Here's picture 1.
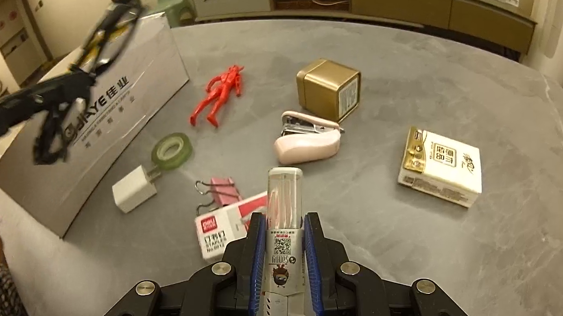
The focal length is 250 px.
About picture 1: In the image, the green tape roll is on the left.
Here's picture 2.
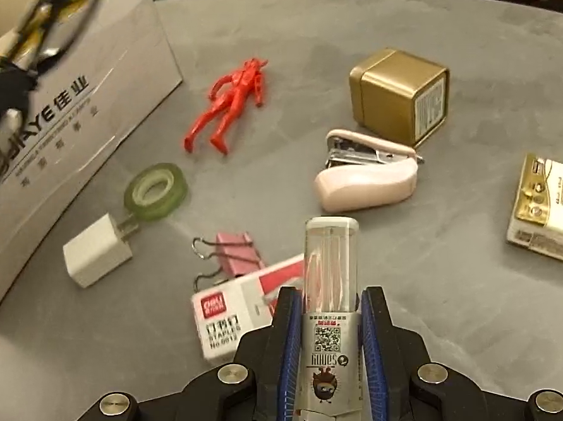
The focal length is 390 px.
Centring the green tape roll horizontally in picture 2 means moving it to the right.
